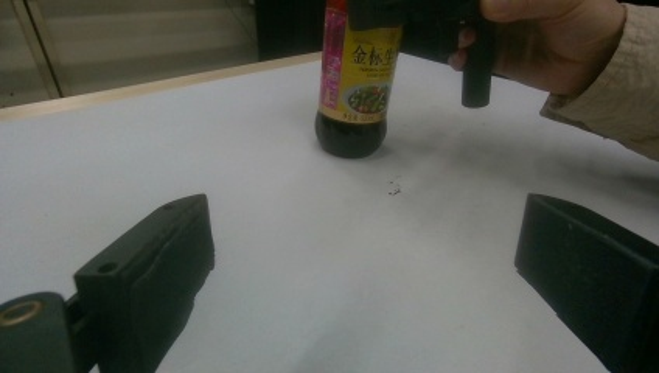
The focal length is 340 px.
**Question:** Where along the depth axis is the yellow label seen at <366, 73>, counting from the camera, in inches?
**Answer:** 10.0 inches.

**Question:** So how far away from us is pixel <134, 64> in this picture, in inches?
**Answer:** 54.5 inches.

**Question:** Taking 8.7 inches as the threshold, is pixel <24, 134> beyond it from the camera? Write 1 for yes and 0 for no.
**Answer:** 1

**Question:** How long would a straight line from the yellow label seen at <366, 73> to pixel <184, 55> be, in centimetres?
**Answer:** 155.6 centimetres.

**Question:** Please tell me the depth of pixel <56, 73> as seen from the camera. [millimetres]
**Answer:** 1205 millimetres.

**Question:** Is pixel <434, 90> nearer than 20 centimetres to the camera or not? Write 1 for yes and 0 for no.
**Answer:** 0

